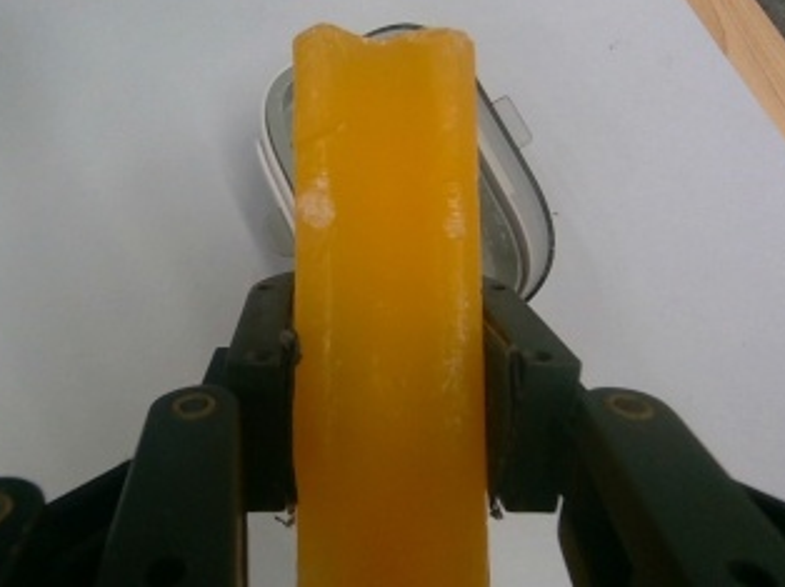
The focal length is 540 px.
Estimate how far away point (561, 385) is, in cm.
7.5
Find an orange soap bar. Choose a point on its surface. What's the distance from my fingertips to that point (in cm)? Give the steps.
Where the fingertips would meet: at (374, 328), depth ≈ 11.2 cm
Orange soap bar: at (388, 305), depth ≈ 8.4 cm
Forward = object depth - fingertip depth = 8.4 - 11.2 = -2.8 cm
Right of the fingertips ≈ 0.0 cm
Down from the fingertips ≈ -0.6 cm
Total distance = √(forward² + right² + down²) = √((-2.8)² + 0.0² + (-0.6)²) = 2.9 cm
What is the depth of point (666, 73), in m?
0.274
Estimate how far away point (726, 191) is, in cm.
26.2
